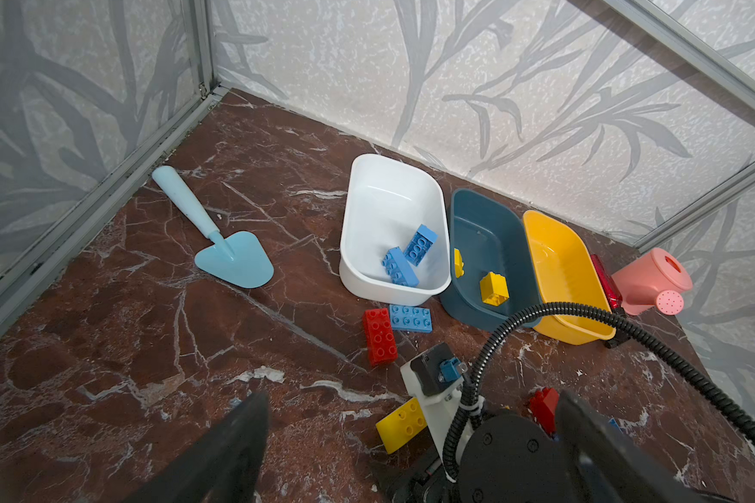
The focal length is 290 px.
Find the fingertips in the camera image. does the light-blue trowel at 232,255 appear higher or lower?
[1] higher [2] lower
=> 1
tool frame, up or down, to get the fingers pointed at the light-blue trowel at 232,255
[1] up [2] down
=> 2
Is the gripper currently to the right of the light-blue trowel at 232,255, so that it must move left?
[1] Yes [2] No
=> 1
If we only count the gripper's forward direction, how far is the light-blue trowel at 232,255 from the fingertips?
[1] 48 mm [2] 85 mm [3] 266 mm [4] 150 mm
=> 3
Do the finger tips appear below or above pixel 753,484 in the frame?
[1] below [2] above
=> 2
